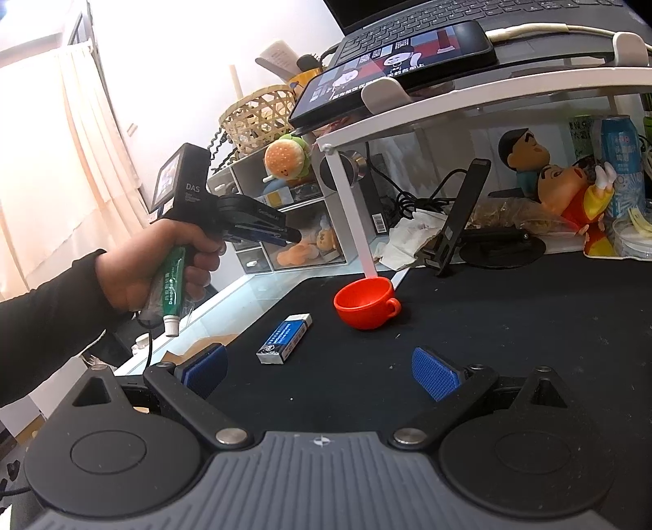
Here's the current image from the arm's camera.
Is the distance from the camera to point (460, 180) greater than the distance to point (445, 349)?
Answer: Yes
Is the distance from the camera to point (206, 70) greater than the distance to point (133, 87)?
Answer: No
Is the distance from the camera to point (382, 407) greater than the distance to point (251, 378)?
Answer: No
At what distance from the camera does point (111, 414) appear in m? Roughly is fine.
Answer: Approx. 0.05 m
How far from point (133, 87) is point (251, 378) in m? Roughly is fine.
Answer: Approx. 1.01 m
